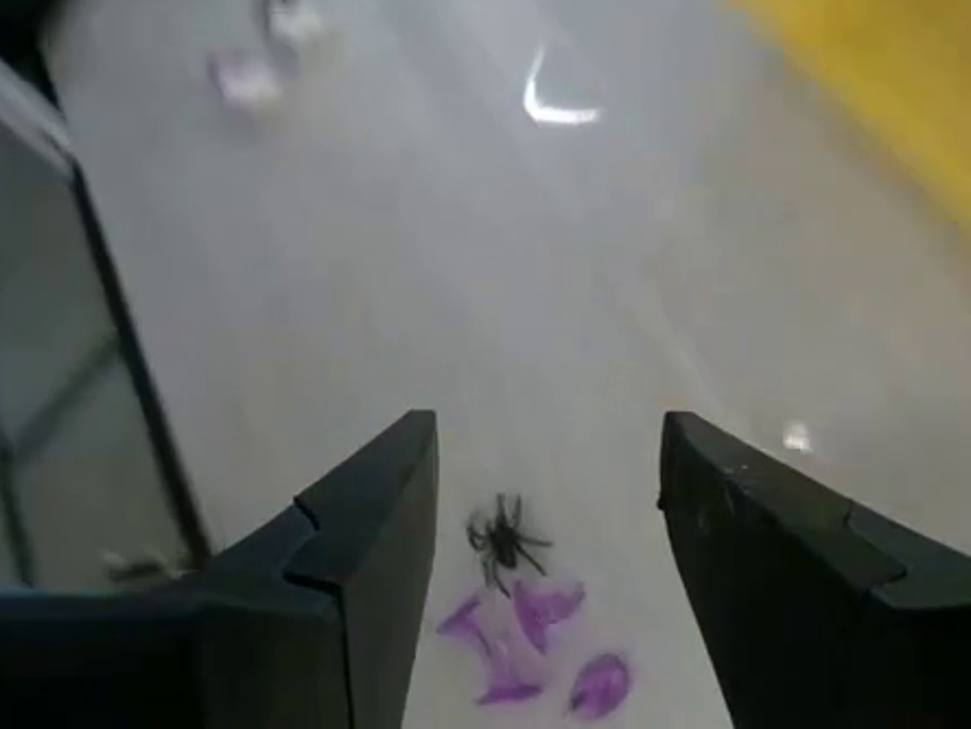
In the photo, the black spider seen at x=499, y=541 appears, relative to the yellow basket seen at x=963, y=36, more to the left.
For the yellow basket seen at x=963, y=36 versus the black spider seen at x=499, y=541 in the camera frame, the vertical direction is up.
